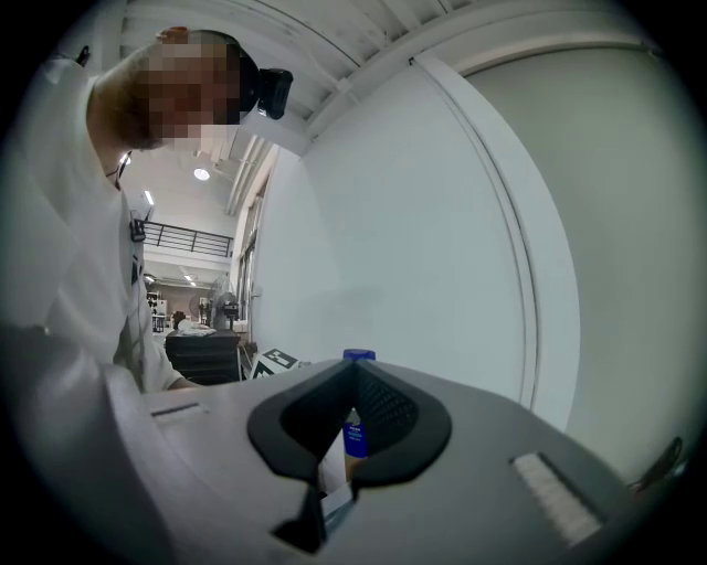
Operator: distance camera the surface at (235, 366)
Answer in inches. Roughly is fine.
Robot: 34
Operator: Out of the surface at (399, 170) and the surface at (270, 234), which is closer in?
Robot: surface at (399, 170)
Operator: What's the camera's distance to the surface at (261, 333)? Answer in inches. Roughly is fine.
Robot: 53
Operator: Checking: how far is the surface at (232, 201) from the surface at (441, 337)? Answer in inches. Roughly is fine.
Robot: 243
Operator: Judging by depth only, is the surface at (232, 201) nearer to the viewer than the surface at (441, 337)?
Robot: no
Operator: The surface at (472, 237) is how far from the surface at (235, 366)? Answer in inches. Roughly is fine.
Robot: 53
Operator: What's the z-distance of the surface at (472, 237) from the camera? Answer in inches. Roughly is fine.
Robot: 15
